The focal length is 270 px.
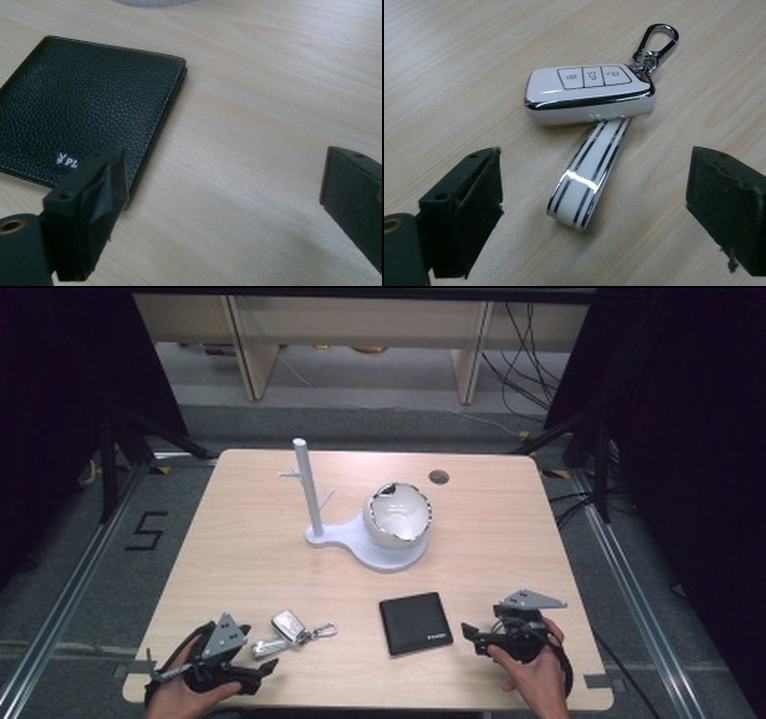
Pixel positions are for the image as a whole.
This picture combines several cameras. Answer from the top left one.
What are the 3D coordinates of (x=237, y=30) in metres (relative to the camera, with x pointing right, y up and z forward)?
(0.033, 0.081, 0.194)

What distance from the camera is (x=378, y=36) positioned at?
17.0 cm

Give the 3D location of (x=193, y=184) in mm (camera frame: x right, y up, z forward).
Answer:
(1, -22, 144)

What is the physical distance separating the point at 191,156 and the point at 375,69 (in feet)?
0.400

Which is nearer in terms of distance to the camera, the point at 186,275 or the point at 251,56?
the point at 186,275

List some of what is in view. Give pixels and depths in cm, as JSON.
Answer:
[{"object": "black leather wallet", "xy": [71, 109], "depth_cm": 16.9}]

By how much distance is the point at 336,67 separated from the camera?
0.164 meters

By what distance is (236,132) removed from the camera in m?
0.155

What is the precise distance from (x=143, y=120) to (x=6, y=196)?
9.2cm

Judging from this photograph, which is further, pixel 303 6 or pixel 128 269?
pixel 303 6

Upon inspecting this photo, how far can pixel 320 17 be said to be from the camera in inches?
7.34

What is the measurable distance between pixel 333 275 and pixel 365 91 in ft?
0.336

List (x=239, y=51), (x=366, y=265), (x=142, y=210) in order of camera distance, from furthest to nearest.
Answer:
(x=239, y=51) > (x=142, y=210) > (x=366, y=265)

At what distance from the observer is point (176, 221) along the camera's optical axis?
5.36 inches

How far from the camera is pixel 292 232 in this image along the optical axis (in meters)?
0.124

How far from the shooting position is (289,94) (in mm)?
161

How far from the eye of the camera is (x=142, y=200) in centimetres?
14.5
